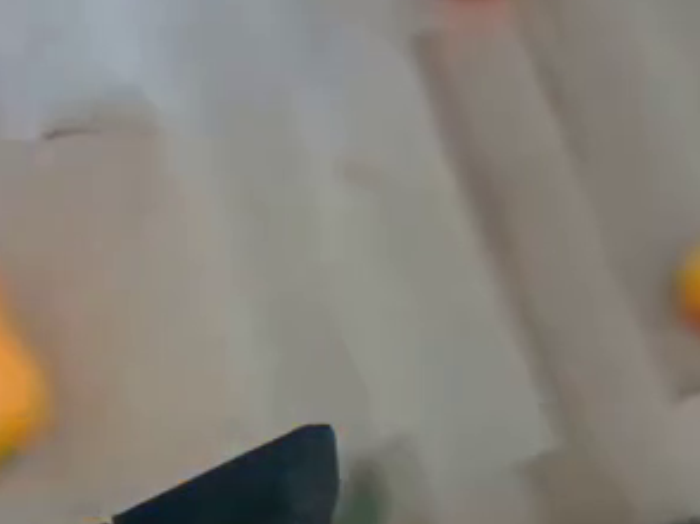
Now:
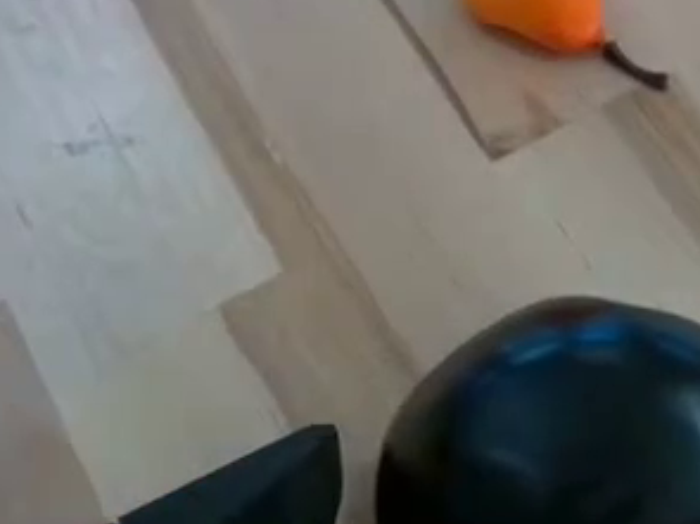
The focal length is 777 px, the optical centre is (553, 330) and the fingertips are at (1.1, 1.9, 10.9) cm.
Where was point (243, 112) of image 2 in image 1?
[543, 343]
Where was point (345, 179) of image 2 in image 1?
[595, 396]
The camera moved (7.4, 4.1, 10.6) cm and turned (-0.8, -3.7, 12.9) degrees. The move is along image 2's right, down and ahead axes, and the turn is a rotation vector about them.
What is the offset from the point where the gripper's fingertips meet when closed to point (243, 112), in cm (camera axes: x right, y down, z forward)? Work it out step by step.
In image 1: (543, 343)
Lens distortion: small
With the camera's turn undone = (543, 343) rotated by (0.8, 3.7, -12.9) degrees = (595, 329)
Shift in x = 595 − 243 = 352 px
Pixels from centre = 595 − 553 = 42 px
Depth = (focal length × move right − pixels from centre × move ahead) ÷ shift = (777 × 7.4 − 42 × 10.6) ÷ 352 = (5749.8 − 445.2) ÷ 352 = 5304.6 ÷ 352 = 15.1 cm
Right of the camera = (x − centre x) × depth ÷ focal length = (243 − 553) × 15.1 ÷ 777 = -6.0 cm
Down from the camera = (y − centre y) × depth ÷ focal length = (112 − 330) × 15.1 ÷ 777 = -4.2 cm
Offset = (right, down, depth) − fingertips = (-6.0, -4.2, 15.1) − (1.1, 1.9, 10.9) = (-7.1, -6.1, 4.2) cm
Is that point where the fingertips would close? no
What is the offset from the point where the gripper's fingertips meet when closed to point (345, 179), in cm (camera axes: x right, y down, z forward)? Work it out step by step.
In image 1: (595, 396)
Lens distortion: small
With the camera's turn undone = (595, 396) rotated by (0.8, 3.7, -12.9) degrees = (658, 369)
Shift in x = 658 − 345 = 313 px
Pixels from centre = 658 − 553 = 105 px
Depth = (focal length × move right − pixels from centre × move ahead) ÷ shift = (777 × 7.4 − 105 × 10.6) ÷ 313 = (5749.8 − 1113) ÷ 313 = 4636.8 ÷ 313 = 14.8 cm
Right of the camera = (x − centre x) × depth ÷ focal length = (345 − 553) × 14.8 ÷ 777 = -4.0 cm
Down from the camera = (y − centre y) × depth ÷ focal length = (179 − 330) × 14.8 ÷ 777 = -2.9 cm
Offset = (right, down, depth) − fingertips = (-4.0, -2.9, 14.8) − (1.1, 1.9, 10.9) = (-5.1, -4.8, 3.9) cm
Is that point where the fingertips would close? no
